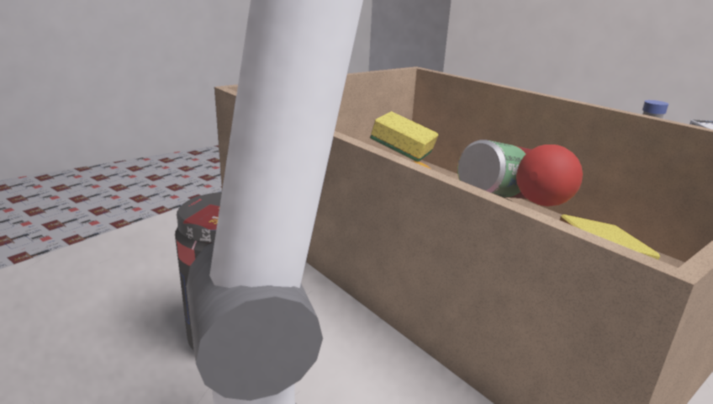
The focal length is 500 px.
camera depth of the point at (213, 369)	247 mm
camera depth of the sponge at (404, 136)	720 mm
camera depth of the can at (492, 167)	569 mm
camera depth of the point at (361, 299)	524 mm
camera depth of the point at (494, 302)	383 mm
